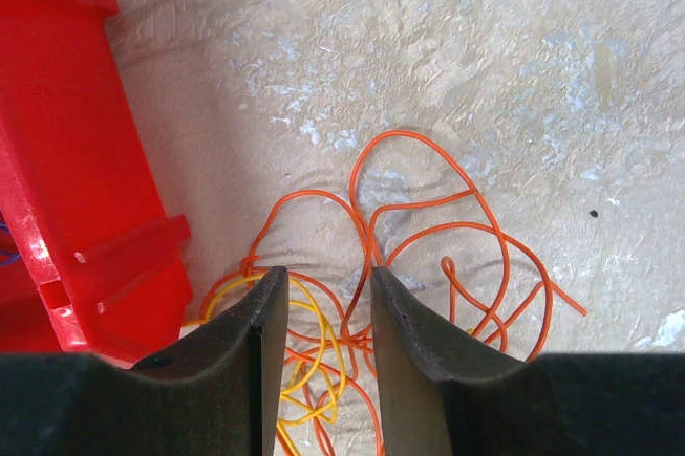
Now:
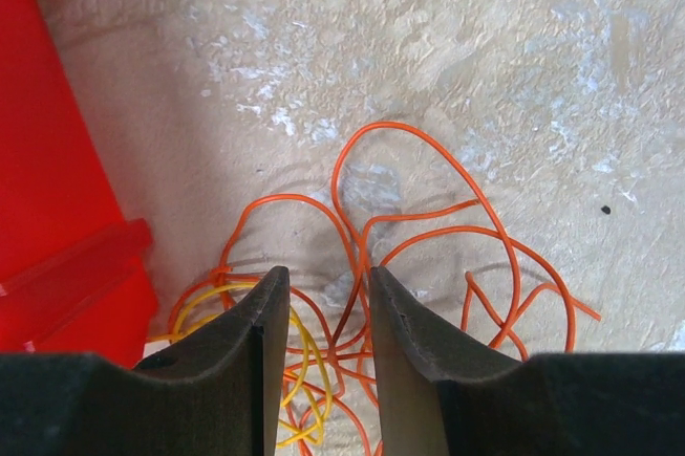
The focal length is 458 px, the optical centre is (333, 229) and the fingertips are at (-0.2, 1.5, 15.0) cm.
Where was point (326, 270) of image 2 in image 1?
[343, 264]
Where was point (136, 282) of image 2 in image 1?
[174, 272]
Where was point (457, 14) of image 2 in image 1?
[462, 42]
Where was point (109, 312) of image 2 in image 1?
[155, 293]
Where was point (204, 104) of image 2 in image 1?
[241, 116]
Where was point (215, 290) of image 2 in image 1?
[243, 280]
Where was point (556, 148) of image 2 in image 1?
[548, 158]
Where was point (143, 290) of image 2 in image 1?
[179, 281]
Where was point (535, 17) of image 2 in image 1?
[528, 45]
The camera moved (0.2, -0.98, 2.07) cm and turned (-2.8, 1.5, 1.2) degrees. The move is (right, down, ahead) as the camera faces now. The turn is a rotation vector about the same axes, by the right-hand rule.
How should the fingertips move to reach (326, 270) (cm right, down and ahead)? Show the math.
In image 1: (343, 264)
Lens distortion: small
Without the rotation = (343, 264) rotated by (2.8, -1.5, -1.2) degrees = (331, 241)
Shift in y = 241 − 270 = -29 px
Pixels from centre = 241 − 229 = 12 px
Depth = (focal length × move down − pixels from centre × move ahead) / shift = (458 × (-0.98) − 12 × 2.07) / (-29) = (-448.84 − 24.84) / (-29) = -473.68 / (-29) = 16.3 cm
Right of the camera = (x − centre x) × depth / focal length = (326 − 333) × 16.3 / 458 = -0.2 cm
Down from the camera = (y − centre y) × depth / focal length = (270 − 229) × 16.3 / 458 = 1.5 cm
From the fingertips = (right, down, depth) − fingertips = (-0.2, 1.5, 16.3) − (-0.2, 1.5, 15.0) = (0.0, 0.0, 1.3) cm
Between the fingers? maybe
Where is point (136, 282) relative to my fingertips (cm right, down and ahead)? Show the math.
In image 1: (174, 272)
Lens distortion: small
Without the rotation = (174, 272) rotated by (2.8, -1.5, -1.2) degrees = (162, 253)
Shift in y = 253 − 282 = -29 px
Pixels from centre = 253 − 229 = 24 px
Depth = (focal length × move down − pixels from centre × move ahead) / shift = (458 × (-0.98) − 24 × 2.07) / (-29) = (-448.84 − 49.68) / (-29) = -498.52 / (-29) = 17.2 cm
Right of the camera = (x − centre x) × depth / focal length = (136 − 333) × 17.2 / 458 = -7.4 cm
Down from the camera = (y − centre y) × depth / focal length = (282 − 229) × 17.2 / 458 = 2.0 cm
From the fingertips = (right, down, depth) − fingertips = (-7.4, 2.0, 17.2) − (-0.2, 1.5, 15.0) = (-7.2, 0.5, 2.2) cm
Between the fingers? no
